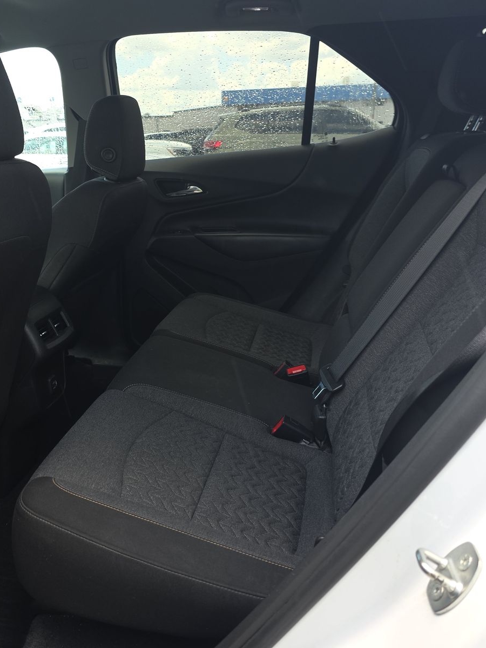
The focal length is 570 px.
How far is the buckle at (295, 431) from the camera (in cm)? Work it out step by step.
Endpoints: (272, 428), (314, 441)
Real size ≈ 9.0 cm
Size in the image = √((314 − 272)² + (441 − 428)²) = 44 px
Depth = focal length × real size ÷ size in the image = 570 × 9.0 ÷ 44 = 116.6 cm
